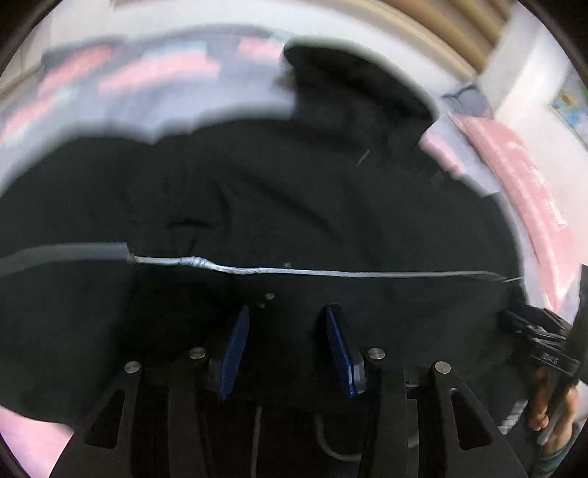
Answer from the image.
[INFO] Distance (the surface at [232, 278], the surface at [432, 348]): 13 cm
[INFO] depth to the surface at [290, 325]: 11 cm
[INFO] depth order the surface at [174, 106] vs the surface at [447, 329] - farther: the surface at [174, 106]
